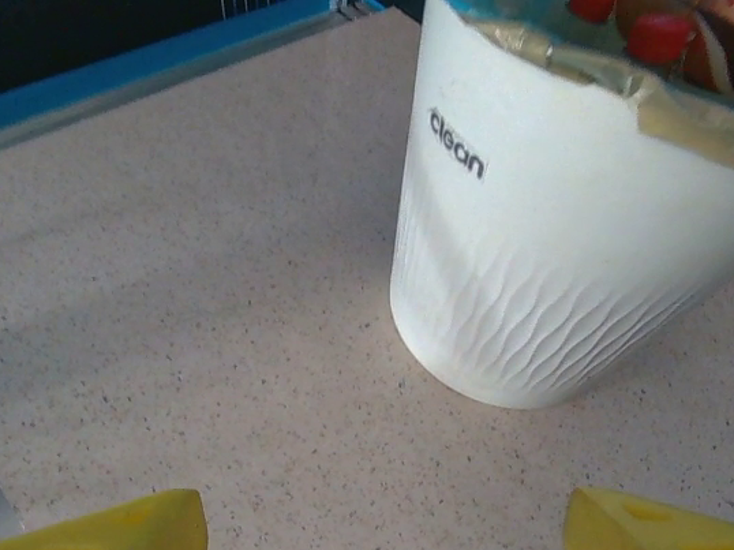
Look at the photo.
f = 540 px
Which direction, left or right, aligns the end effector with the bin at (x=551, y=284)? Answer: right
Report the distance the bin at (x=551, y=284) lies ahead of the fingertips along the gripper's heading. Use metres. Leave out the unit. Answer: 0.201
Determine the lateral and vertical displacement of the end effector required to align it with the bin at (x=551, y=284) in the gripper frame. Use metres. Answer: 0.094 to the right; 0.041 down
